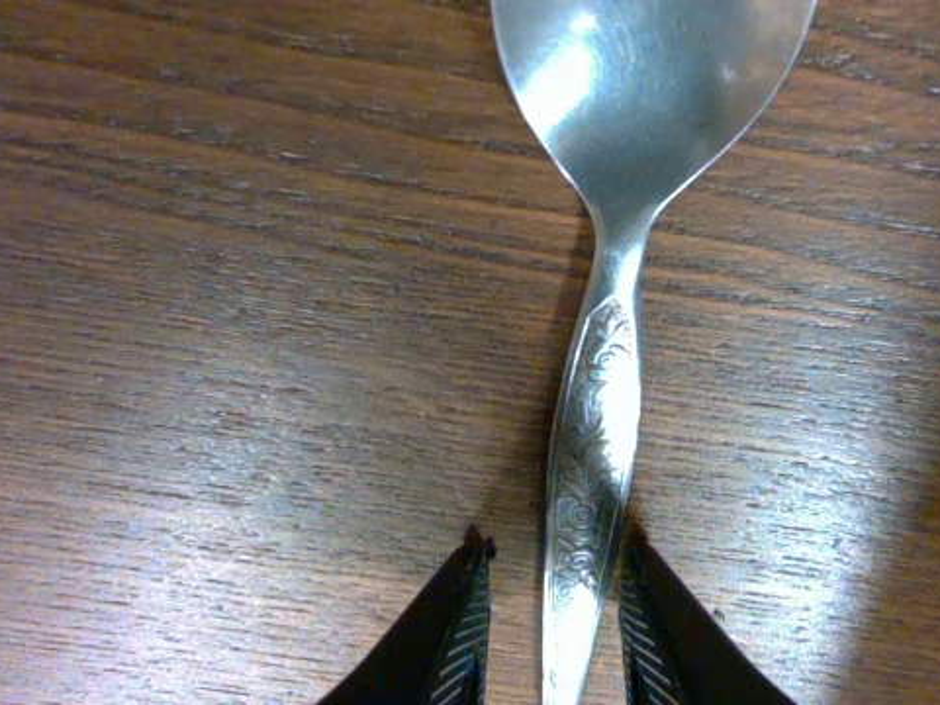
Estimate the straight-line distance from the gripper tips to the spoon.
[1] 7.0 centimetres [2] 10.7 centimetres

1

